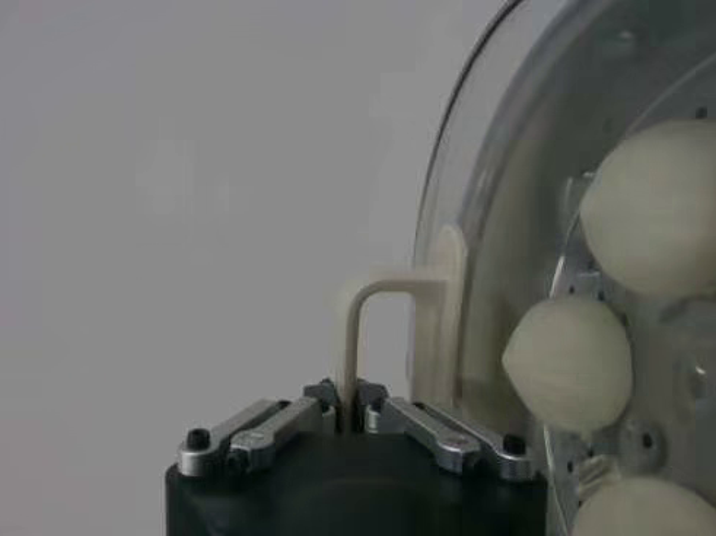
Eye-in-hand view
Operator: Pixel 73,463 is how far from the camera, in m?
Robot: about 0.45 metres
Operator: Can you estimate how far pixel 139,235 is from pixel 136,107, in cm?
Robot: about 12 centimetres
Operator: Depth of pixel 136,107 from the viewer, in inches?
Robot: about 17 inches
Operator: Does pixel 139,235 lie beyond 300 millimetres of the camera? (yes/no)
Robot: yes
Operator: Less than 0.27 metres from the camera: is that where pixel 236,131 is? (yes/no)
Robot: no
